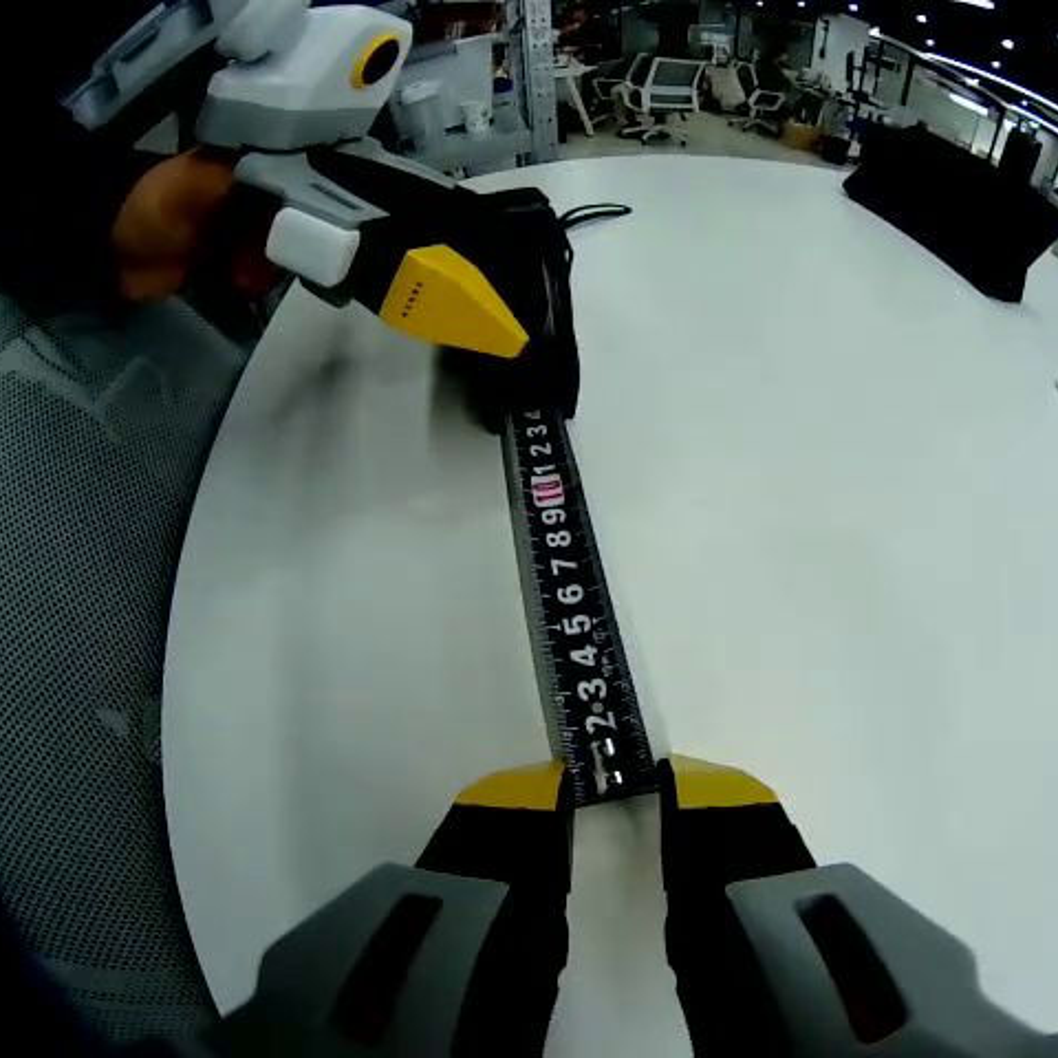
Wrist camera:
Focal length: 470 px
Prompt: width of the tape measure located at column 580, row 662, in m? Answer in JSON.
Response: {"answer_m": 0.024}

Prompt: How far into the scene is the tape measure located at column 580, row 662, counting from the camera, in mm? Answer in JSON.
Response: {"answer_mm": 126}

